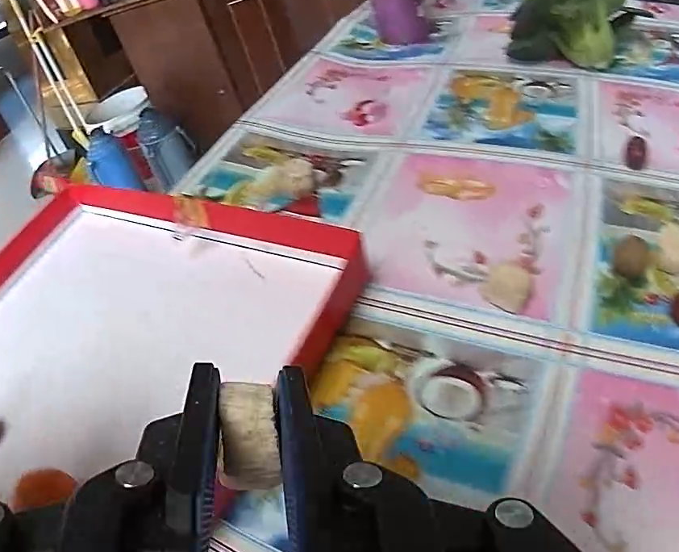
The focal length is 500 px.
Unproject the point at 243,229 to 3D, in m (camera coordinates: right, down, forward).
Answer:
(-0.058, -0.028, 0.294)

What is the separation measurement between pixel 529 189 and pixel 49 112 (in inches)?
92.48

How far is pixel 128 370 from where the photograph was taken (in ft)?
0.810

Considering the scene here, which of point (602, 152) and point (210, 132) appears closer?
point (602, 152)

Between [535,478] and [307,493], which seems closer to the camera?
[307,493]

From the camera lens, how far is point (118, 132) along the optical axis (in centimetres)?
162.9

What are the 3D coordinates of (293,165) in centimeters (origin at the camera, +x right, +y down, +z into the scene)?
(-3.1, -7.8, 34.6)

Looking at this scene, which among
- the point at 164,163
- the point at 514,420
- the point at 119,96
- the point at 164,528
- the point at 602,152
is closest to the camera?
the point at 164,528

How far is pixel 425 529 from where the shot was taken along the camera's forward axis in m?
0.069

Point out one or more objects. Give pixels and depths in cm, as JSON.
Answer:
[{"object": "tray", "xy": [254, 233], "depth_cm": 29.2}, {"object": "fruit-print tablecloth", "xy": [496, 205], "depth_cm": 30.2}]

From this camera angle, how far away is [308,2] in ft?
4.338

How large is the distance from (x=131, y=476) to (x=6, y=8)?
2354mm

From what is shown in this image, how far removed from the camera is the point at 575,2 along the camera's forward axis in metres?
0.353

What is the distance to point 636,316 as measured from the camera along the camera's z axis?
0.738 feet

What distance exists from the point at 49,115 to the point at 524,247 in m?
2.393

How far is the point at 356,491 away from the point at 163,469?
3.4cm

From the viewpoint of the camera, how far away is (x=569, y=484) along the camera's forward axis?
0.586ft

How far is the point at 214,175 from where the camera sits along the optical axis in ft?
1.225
